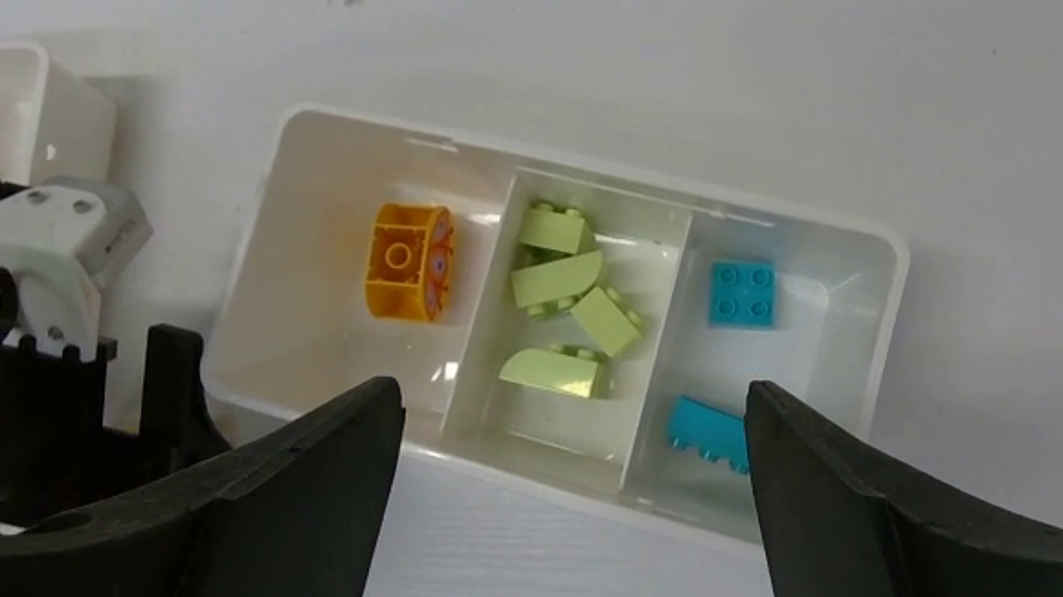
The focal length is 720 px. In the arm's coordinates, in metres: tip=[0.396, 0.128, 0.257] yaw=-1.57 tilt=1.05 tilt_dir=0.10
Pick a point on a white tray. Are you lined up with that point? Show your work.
White tray: at (298, 337)
Where the gripper would land if lowered straight down: (665, 414)
Error right in the image ≈ -0.184 m
Error up in the image ≈ 0.038 m
Image right, in the arm's axes = (cos(yaw), sin(yaw)) = (cos(-1.57), sin(-1.57)) = (0.001, -1.000)
Image up, in the arm's axes = (-sin(yaw), cos(yaw)) = (1.000, 0.001)
Move = error right * image right + error up * image up = -0.184 * (0.001, -1.000) + 0.038 * (1.000, 0.001) = (0.038, 0.184) m
Target = tip + move = (0.396, 0.128) + (0.038, 0.184) = (0.434, 0.312) m
Distance to move = sqrt(0.038^2 + 0.184^2) = 0.188 m
Lined up (within 0.02 m)? 0.188 >= 0.02, so no
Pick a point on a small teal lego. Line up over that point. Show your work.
Small teal lego: at (742, 285)
Where the gripper would land if lowered straight down: (665, 414)
Error right in the image ≈ 0.040 m
Error up in the image ≈ 0.064 m
Image right, in the arm's axes = (cos(yaw), sin(yaw)) = (cos(-1.57), sin(-1.57)) = (0.001, -1.000)
Image up, in the arm's axes = (-sin(yaw), cos(yaw)) = (1.000, 0.001)
Move = error right * image right + error up * image up = 0.040 * (0.001, -1.000) + 0.064 * (1.000, 0.001) = (0.064, -0.040) m
Target = tip + move = (0.396, 0.128) + (0.064, -0.040) = (0.460, 0.088) m
Distance to move = sqrt(0.064^2 + (-0.040)^2) = 0.075 m
Lined up before moving (within 0.02 m)? 0.075 >= 0.02, so no
